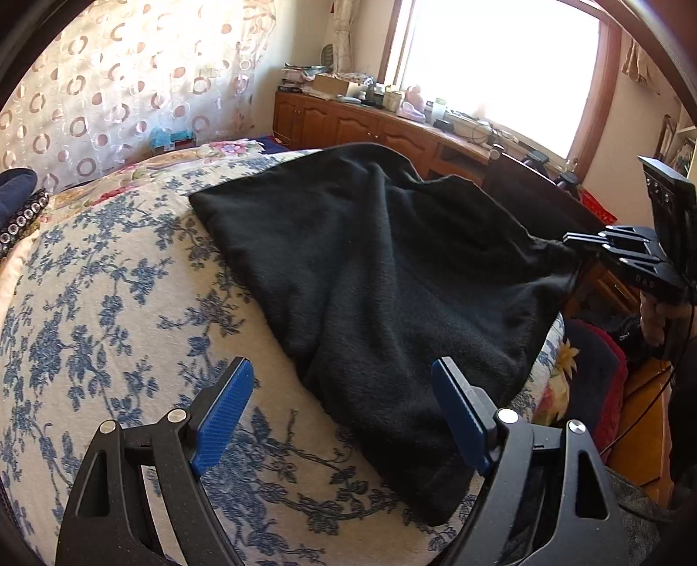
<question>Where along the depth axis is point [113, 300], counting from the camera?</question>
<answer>approx. 5.9 in</answer>
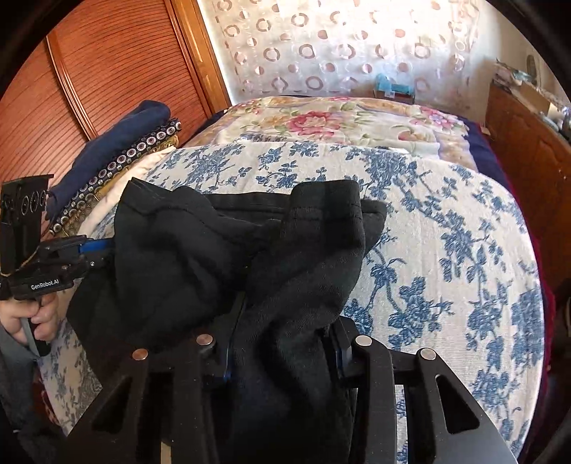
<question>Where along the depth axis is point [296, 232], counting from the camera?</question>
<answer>approx. 5.1 in</answer>
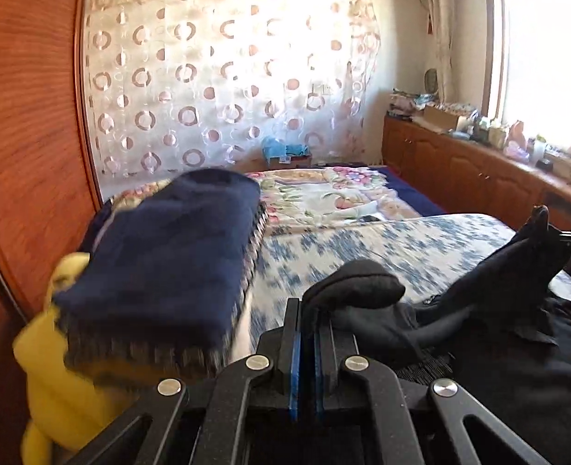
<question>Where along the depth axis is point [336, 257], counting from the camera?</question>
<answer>approx. 15.6 in</answer>
